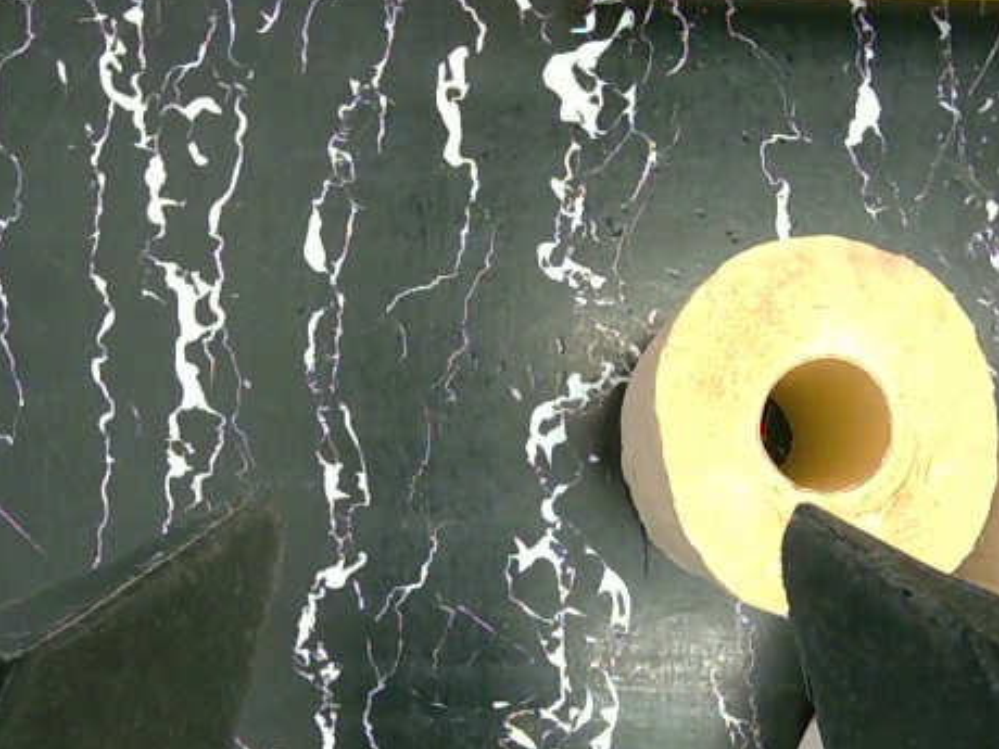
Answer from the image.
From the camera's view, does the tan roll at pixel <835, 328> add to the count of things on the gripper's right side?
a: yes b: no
a: yes
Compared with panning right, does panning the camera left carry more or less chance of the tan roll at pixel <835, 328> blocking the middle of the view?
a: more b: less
b: less
